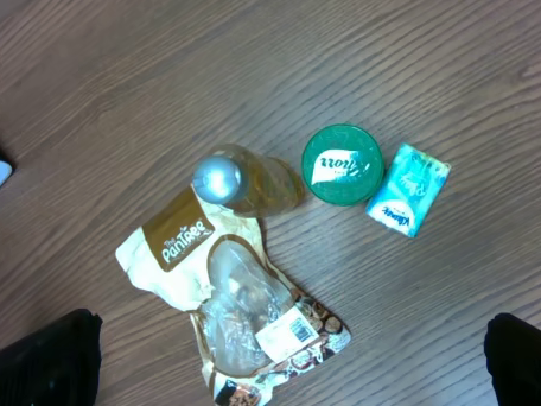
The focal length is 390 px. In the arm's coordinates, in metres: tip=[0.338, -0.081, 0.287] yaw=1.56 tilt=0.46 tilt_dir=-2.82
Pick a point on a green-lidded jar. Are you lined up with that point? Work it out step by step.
Green-lidded jar: pixel (342, 160)
Going straight down, the gripper lands at: (350, 227)
Error right in the image ≈ -0.004 m
Error up in the image ≈ 0.060 m
Image right, in the arm's axes = (cos(yaw), sin(yaw)) = (cos(1.56), sin(1.56)) = (0.011, 1.000)
Image up, in the arm's axes = (-sin(yaw), cos(yaw)) = (-1.000, 0.011)
Move = error right * image right + error up * image up = -0.004 * (0.011, 1.000) + 0.060 * (-1.000, 0.011) = (-0.060, -0.003) m
New position = tip + move = (0.338, -0.081) + (-0.060, -0.003) = (0.278, -0.084) m
Length of the move = sqrt((-0.060)^2 + (-0.003)^2) = 0.060 m
Lined up (within 0.02 m)? 0.060 >= 0.02, so no
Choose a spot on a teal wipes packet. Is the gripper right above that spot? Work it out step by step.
Teal wipes packet: pixel (418, 173)
Going straight down, the gripper lands at: (350, 227)
Error right in the image ≈ 0.061 m
Error up in the image ≈ 0.053 m
Image right, in the arm's axes = (cos(yaw), sin(yaw)) = (cos(1.56), sin(1.56)) = (0.011, 1.000)
Image up, in the arm's axes = (-sin(yaw), cos(yaw)) = (-1.000, 0.011)
Move = error right * image right + error up * image up = 0.061 * (0.011, 1.000) + 0.053 * (-1.000, 0.011) = (-0.052, 0.062) m
New position = tip + move = (0.338, -0.081) + (-0.052, 0.062) = (0.286, -0.019) m
Length of the move = sqrt((-0.052)^2 + 0.062^2) = 0.081 m
Lined up (within 0.02 m)? 0.081 >= 0.02, so no
